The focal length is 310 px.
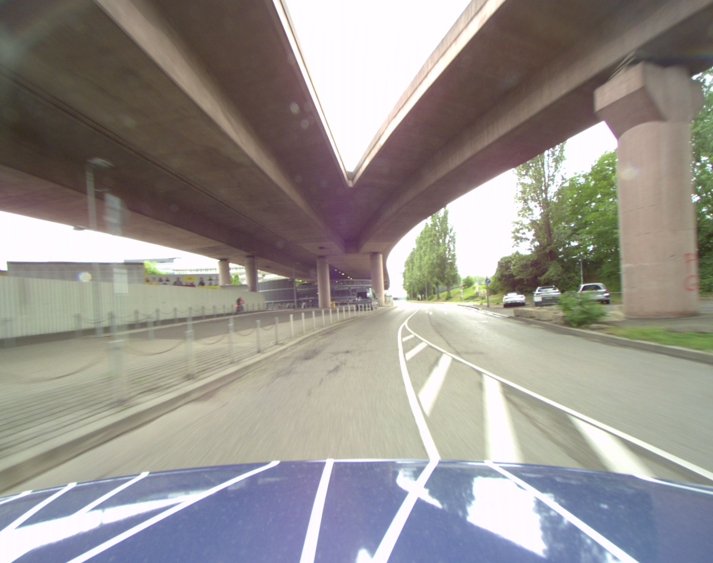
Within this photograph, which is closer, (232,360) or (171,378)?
(171,378)

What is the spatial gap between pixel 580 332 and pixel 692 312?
441 cm

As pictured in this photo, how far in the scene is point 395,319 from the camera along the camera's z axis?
21.1 meters

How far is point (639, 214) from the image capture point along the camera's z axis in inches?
516

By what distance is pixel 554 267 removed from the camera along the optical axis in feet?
117

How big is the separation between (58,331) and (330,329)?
12.8m

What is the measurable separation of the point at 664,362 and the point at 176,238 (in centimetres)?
3944

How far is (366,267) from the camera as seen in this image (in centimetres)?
7676

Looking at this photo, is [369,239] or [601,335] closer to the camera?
[601,335]

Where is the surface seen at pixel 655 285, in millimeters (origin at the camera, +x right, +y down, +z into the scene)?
(11119, 218, 12667)

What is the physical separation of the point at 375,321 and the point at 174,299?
1506cm

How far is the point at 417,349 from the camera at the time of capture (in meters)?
9.51

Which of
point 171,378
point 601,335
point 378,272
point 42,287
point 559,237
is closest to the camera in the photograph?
point 171,378

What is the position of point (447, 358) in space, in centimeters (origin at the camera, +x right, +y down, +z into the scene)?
(227, 198, 800)

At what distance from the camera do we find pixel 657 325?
36.1ft

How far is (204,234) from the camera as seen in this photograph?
34827 millimetres

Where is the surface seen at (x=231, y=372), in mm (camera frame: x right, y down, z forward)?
(-2769, 2002, 6426)

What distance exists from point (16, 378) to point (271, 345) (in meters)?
6.62

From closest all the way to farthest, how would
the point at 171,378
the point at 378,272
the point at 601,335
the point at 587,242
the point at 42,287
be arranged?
1. the point at 171,378
2. the point at 601,335
3. the point at 42,287
4. the point at 587,242
5. the point at 378,272

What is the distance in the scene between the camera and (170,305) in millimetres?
21390

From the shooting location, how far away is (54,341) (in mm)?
10820

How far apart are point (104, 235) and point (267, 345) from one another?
24.3ft

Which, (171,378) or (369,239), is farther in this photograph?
(369,239)
